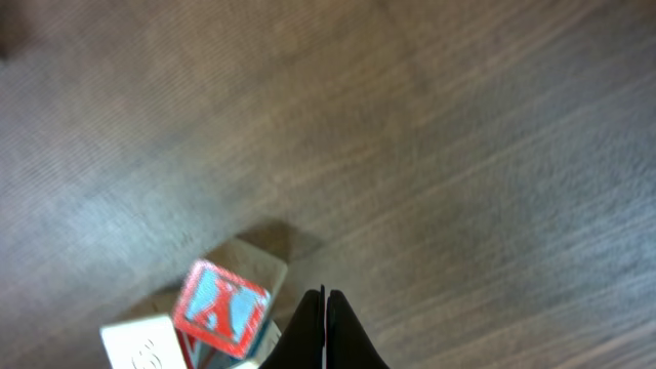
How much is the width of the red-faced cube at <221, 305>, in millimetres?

The width across the red-faced cube at <221, 305> works out to 31 mm.

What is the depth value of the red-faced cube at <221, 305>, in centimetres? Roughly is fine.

The depth of the red-faced cube at <221, 305> is 12 cm.

